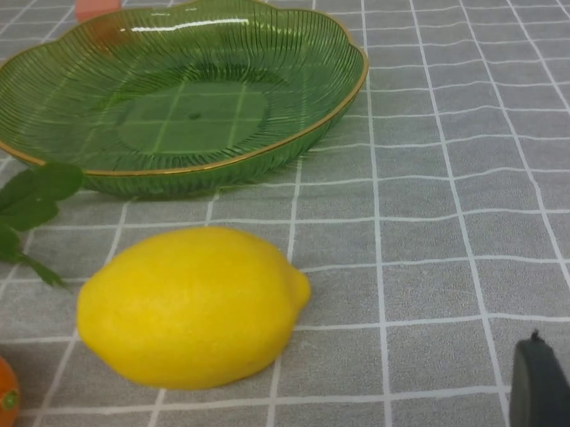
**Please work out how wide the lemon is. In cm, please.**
8.6

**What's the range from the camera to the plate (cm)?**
43.8

